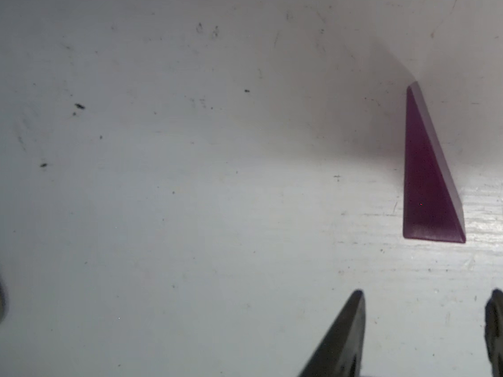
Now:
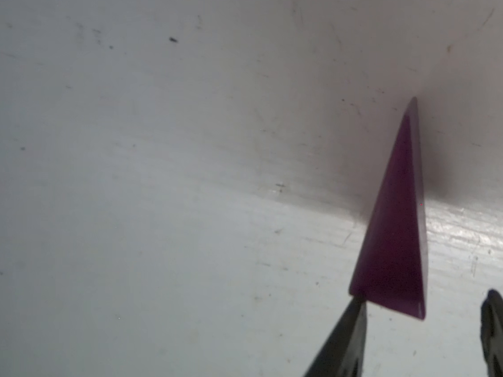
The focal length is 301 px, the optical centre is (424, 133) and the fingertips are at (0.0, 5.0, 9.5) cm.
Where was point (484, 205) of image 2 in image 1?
[496, 152]
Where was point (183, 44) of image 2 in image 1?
[254, 92]
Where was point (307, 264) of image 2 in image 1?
[370, 236]
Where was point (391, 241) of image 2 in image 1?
[422, 184]
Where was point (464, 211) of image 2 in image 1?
[482, 162]
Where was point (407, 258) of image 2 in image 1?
[438, 195]
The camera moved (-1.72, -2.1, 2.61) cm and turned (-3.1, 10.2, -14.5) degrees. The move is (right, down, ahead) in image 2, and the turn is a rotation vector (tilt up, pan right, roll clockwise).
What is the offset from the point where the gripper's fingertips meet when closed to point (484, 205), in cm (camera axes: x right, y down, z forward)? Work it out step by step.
In image 1: (496, 152)
Lens distortion: small
Corrected for the turn = (496, 152) rotated by (3.1, -10.2, 14.5) degrees = (437, 146)
Shift in y = 146 - 205 = -59 px
Pixels from centre = 146 - 133 = 13 px
Depth = (focal length * move down - pixels from centre * move ahead) / shift = (301 * (-2.1) - 13 * 2.61) / (-59) = (-632.1 - 33.93) / (-59) = -666.03 / (-59) = 11.3 cm
Right of the camera ~ 2.3 cm
Down from the camera ~ 2.5 cm
Offset = (right, down, depth) - fingertips = (2.3, 2.5, 11.3) - (0.0, 5.0, 9.5) = (2.3, -2.5, 1.8) cm
Would the fingertips close on that exact spot? no
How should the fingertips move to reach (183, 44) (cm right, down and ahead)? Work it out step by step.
In image 1: (254, 92)
Lens distortion: small
Corrected for the turn = (254, 92) rotated by (3.1, -10.2, 14.5) degrees = (193, 14)
Shift in y = 14 - 44 = -30 px
Pixels from centre = 14 - 133 = -119 px
Depth = (focal length * move down - pixels from centre * move ahead) / shift = (301 * (-2.1) - (-119) * 2.61) / (-30) = (-632.1 - (-310.59)) / (-30) = -321.51 / (-30) = 10.7 cm
Right of the camera ~ -8.6 cm
Down from the camera ~ -3.0 cm
Offset = (right, down, depth) - fingertips = (-8.6, -3.0, 10.7) - (0.0, 5.0, 9.5) = (-8.6, -8.0, 1.2) cm
Would the fingertips close on that exact spot? no
